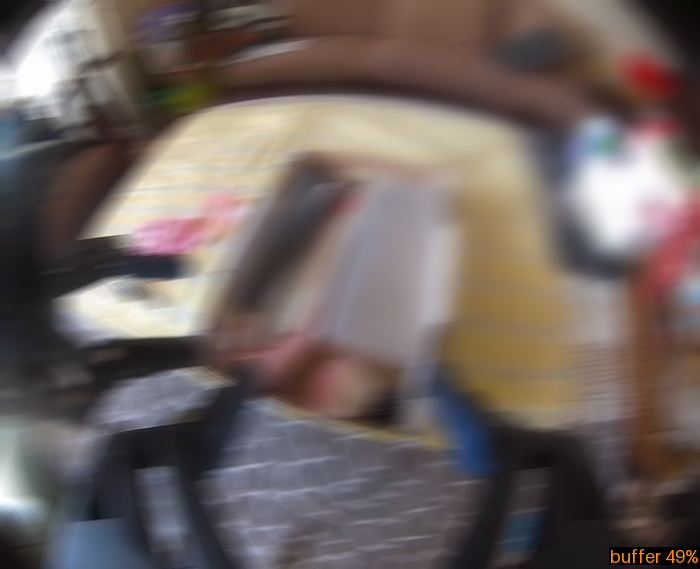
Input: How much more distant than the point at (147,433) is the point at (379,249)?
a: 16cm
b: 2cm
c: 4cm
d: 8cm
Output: a
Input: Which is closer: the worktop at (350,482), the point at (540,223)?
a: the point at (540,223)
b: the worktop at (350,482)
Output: b
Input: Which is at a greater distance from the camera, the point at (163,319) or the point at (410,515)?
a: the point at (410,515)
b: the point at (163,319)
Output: b
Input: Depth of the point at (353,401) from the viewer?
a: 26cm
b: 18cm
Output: b
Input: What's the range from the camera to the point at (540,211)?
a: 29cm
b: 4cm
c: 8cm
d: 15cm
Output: a
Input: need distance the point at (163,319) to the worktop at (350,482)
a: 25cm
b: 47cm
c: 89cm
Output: a
